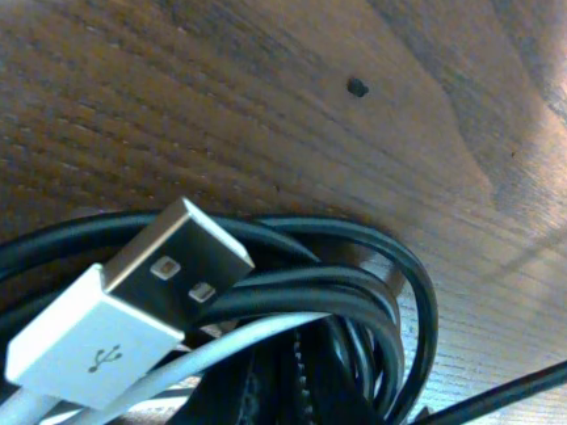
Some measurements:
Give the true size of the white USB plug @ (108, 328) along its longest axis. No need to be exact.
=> Approximately 34 millimetres.
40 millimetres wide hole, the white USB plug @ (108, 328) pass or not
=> Yep.
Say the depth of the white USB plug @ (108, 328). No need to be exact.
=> Approximately 54 millimetres.
